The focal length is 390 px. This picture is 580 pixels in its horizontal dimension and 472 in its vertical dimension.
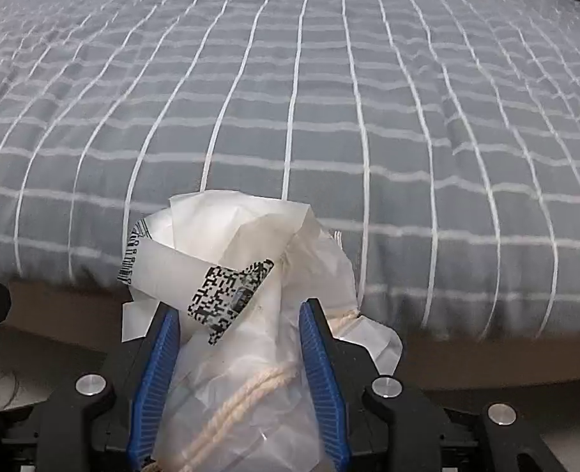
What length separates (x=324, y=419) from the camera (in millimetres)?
80

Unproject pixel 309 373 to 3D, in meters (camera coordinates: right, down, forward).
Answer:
(0.006, 0.035, 0.097)

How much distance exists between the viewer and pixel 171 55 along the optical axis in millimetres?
349

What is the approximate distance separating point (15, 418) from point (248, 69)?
12.62 inches

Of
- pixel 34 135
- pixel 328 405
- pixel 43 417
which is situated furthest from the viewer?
pixel 34 135

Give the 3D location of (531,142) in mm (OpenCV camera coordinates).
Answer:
(201, -73, 273)

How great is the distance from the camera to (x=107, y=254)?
0.23 m

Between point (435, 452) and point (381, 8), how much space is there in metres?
0.49

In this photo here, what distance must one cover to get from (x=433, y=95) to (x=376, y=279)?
0.17 metres

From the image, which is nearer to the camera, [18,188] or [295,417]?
[295,417]

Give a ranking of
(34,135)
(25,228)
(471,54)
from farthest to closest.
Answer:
1. (471,54)
2. (34,135)
3. (25,228)

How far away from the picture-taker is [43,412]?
60 mm

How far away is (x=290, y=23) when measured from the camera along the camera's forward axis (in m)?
0.39

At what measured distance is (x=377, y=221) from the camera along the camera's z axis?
9.02 inches

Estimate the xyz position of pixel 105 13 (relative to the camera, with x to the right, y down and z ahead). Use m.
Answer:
(-0.246, -0.307, 0.434)

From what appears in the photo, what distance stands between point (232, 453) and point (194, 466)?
0.037ft

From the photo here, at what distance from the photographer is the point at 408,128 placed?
265 mm

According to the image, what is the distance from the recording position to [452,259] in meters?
0.22

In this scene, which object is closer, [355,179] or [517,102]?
[355,179]

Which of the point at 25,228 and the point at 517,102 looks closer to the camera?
the point at 25,228

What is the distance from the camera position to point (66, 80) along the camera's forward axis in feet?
1.06

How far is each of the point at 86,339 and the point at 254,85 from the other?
0.34 m

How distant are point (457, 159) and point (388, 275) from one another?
98 mm
